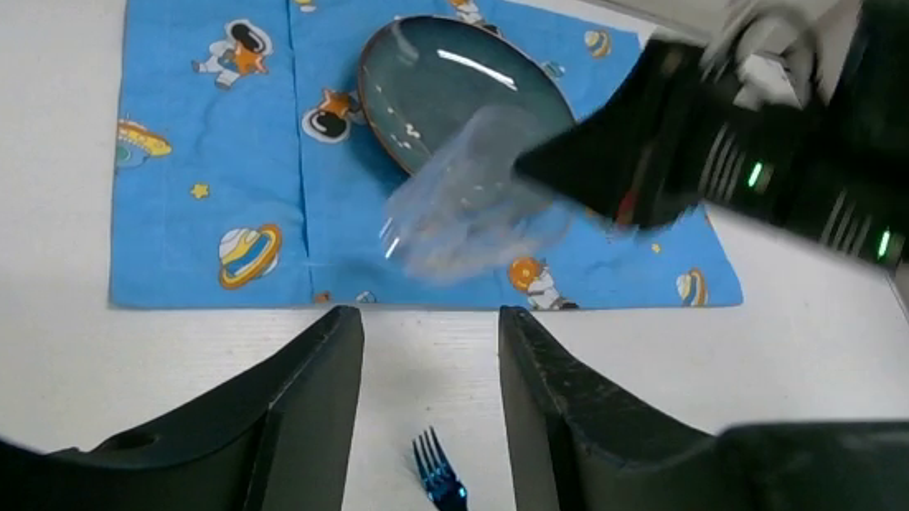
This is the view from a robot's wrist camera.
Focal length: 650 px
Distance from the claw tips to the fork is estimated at 0.296 m.
